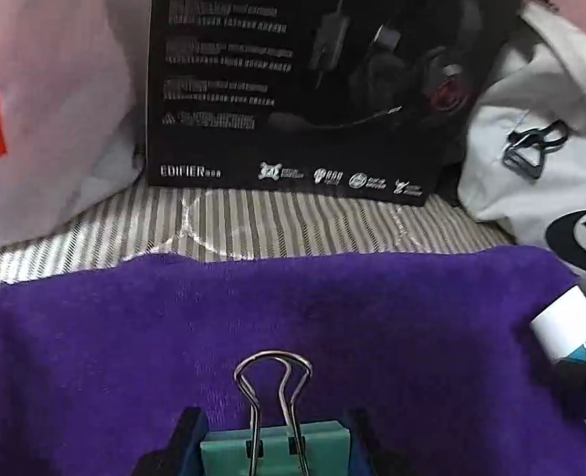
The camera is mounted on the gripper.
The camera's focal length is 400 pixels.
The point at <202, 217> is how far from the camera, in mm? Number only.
249
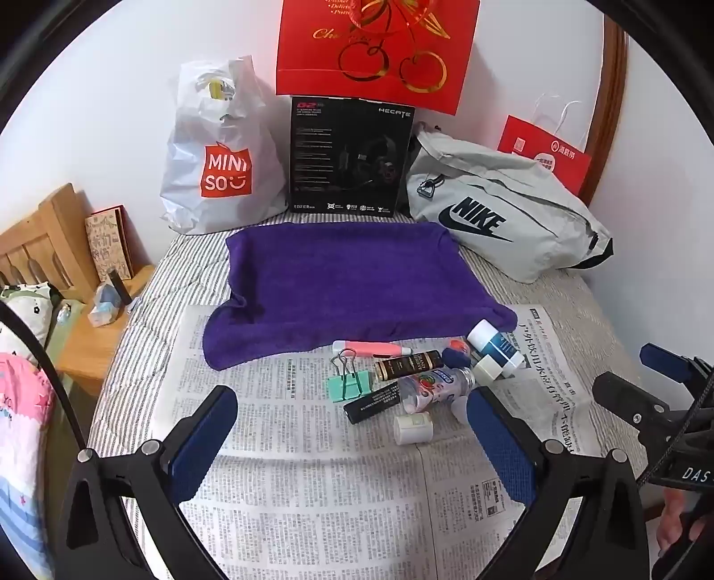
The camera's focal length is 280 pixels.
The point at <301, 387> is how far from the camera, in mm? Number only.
276
